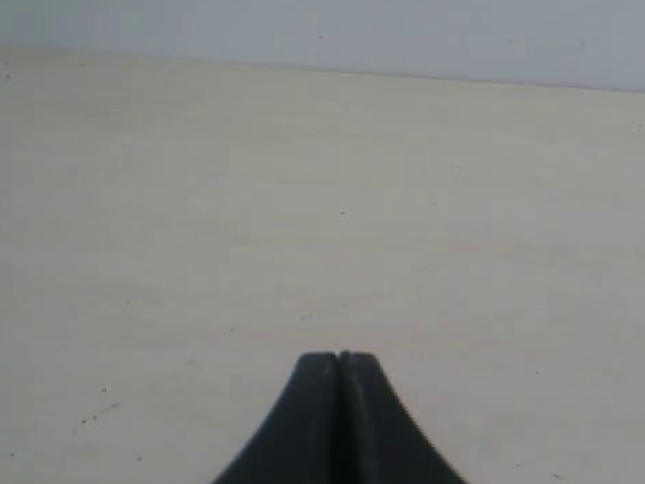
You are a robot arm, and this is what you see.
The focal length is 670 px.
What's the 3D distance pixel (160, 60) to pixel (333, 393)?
0.628 m
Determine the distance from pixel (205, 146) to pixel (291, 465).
0.475 m
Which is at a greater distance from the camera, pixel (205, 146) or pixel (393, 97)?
pixel (393, 97)
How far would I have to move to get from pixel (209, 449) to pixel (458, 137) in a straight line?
0.355 m
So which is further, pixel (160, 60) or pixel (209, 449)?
pixel (160, 60)
